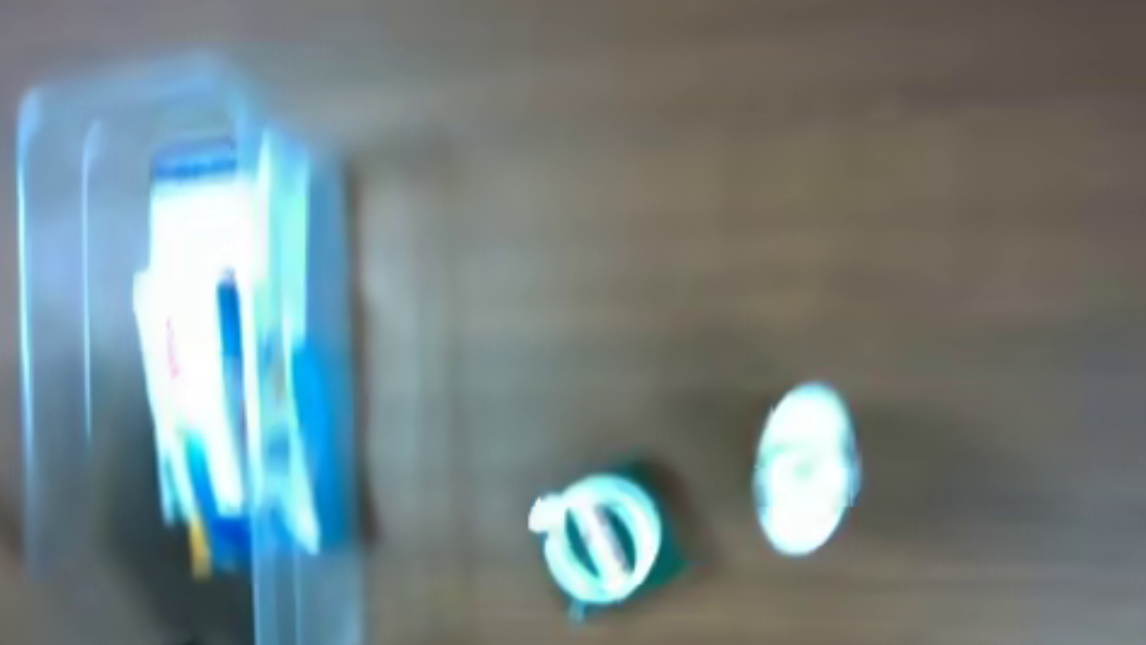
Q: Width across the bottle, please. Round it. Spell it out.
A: four centimetres
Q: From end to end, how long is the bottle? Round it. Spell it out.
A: six centimetres
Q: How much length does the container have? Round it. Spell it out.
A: thirty-five centimetres
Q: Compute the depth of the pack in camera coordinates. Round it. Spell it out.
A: thirty-eight centimetres
